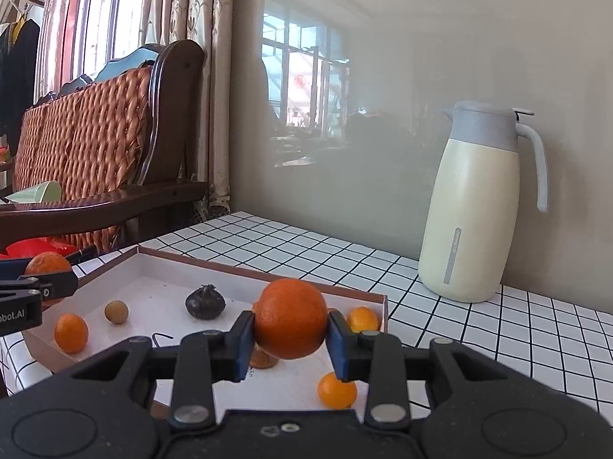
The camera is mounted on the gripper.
[request] Tap the dark fruit at [205, 302] on its side farthest from the smaller orange at [335, 393]. Does it scoot right or left as the camera sees it?
[reply] Right.
[request] If you numbered the smaller orange at [335, 393] and the cream thermos jug from left to right, which would get number 1: the smaller orange at [335, 393] or the cream thermos jug?
[reply] The smaller orange.
[request] If the cream thermos jug were mistakenly moved to exactly where the dark fruit at [205, 302] is, would it shift to the right or left?
[reply] Left.
